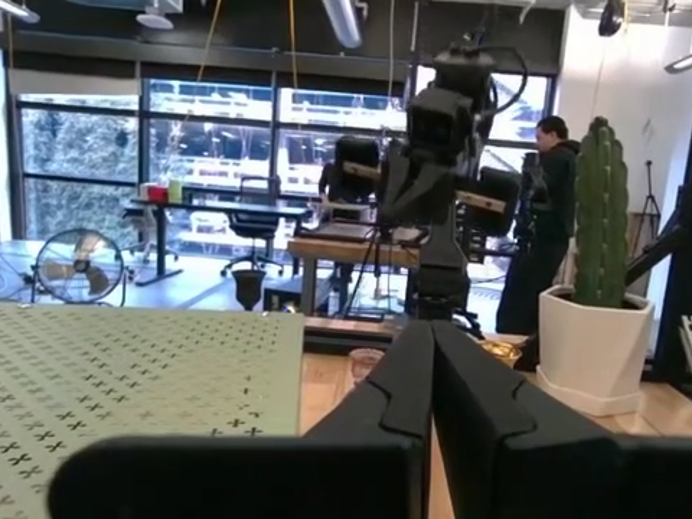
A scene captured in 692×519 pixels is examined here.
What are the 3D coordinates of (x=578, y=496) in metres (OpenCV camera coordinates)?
(0.019, 0.020, 0.036)

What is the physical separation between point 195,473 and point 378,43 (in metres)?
4.956

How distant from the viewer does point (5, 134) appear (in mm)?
4857

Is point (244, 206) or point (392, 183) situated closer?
point (392, 183)

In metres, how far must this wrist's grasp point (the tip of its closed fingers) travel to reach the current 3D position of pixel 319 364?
0.620

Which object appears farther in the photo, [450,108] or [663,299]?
[663,299]

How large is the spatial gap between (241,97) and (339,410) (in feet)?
16.580

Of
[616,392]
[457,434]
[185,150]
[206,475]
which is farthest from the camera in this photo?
[185,150]

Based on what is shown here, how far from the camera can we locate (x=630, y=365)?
0.562 metres

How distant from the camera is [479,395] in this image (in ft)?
0.219

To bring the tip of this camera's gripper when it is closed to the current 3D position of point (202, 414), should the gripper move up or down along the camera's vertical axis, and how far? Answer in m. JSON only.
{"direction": "down", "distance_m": 0.057}

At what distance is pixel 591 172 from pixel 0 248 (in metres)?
5.408

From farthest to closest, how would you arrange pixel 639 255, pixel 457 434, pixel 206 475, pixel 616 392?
pixel 639 255, pixel 616 392, pixel 457 434, pixel 206 475

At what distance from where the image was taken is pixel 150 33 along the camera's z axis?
467.0 centimetres

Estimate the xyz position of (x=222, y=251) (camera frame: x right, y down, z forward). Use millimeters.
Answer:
(-1206, -77, 4762)

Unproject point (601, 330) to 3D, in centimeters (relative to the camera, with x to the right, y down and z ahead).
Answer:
(31.9, 8.9, 55.2)

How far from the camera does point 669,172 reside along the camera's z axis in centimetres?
425.1

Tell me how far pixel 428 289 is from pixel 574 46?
15.222 feet

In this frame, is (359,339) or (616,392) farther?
(359,339)

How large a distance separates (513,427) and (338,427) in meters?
0.023

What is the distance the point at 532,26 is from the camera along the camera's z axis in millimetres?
4453

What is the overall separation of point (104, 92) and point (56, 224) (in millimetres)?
1403

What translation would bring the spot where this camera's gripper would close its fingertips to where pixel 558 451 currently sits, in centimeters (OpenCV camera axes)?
(-0.1, -0.2, -6.7)

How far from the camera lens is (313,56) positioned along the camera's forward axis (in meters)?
4.590

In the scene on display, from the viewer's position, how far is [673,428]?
1.777ft

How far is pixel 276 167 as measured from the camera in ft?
15.670

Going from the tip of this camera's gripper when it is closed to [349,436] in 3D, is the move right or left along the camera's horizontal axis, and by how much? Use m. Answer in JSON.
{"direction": "left", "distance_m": 0.020}
